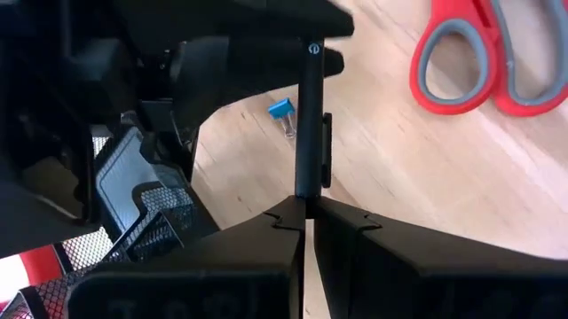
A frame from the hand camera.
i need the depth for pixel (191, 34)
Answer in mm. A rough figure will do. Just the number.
98

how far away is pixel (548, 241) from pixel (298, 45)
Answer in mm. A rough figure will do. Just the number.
156

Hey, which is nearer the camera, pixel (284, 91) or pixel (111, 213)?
pixel (284, 91)

